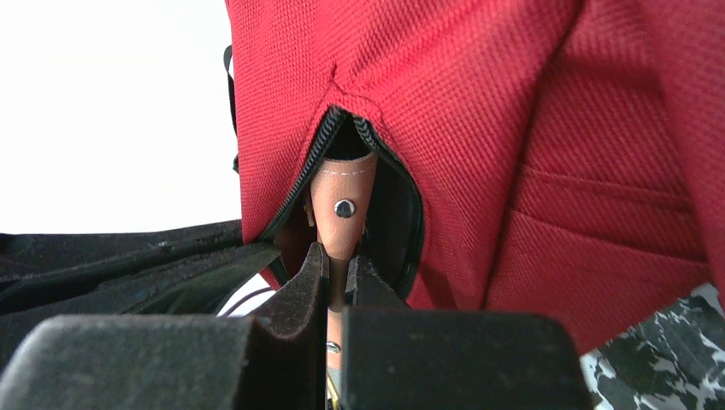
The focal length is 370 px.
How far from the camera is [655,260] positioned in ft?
0.236

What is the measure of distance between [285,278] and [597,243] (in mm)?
121

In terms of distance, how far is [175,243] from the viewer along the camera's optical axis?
0.425 ft

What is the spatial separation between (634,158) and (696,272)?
0.028 meters

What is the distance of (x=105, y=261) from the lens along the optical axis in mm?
118

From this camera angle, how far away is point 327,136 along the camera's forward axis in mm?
96

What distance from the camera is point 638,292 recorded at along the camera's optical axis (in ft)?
0.260

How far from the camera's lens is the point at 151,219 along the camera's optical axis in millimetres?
660

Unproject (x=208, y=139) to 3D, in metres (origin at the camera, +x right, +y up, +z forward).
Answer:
(-0.272, 0.121, 0.647)

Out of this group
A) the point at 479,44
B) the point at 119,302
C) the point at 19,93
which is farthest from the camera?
the point at 19,93

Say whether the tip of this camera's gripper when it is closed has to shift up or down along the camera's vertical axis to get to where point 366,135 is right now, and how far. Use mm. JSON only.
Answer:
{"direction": "up", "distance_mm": 36}

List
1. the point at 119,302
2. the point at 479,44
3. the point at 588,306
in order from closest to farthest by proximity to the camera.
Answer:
the point at 479,44 → the point at 588,306 → the point at 119,302

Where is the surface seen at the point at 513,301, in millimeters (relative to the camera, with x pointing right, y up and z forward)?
(39, -24, 96)

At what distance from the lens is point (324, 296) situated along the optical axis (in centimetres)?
8.9

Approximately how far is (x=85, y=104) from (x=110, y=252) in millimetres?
571

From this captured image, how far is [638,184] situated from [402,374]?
0.198 feet

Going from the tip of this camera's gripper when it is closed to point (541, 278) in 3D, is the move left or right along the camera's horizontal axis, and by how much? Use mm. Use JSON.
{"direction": "right", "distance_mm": 50}

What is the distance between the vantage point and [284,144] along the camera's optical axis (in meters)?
0.106

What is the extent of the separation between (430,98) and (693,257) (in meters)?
0.059

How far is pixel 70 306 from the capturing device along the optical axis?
0.108 m

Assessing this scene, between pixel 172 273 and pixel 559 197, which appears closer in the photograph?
pixel 559 197

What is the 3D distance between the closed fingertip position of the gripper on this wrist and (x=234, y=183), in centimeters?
60.1

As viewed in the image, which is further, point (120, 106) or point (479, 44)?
point (120, 106)

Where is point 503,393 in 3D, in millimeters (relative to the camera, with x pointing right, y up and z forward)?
(11, -15, 30)

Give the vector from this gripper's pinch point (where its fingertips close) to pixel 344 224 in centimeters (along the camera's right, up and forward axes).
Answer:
(0.2, 1.3, -3.3)
